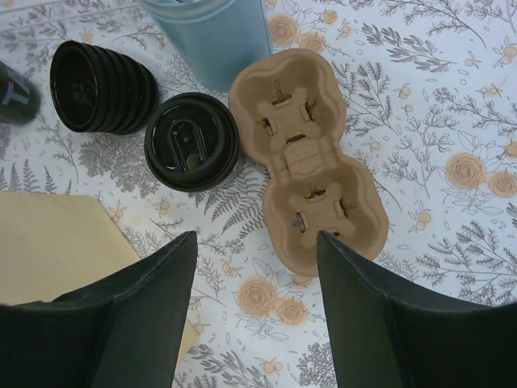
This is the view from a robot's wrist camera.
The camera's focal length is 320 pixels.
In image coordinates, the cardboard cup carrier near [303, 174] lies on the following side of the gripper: right.
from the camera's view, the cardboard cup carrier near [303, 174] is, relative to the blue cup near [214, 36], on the right.
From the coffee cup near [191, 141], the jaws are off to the right as seen in the photo.
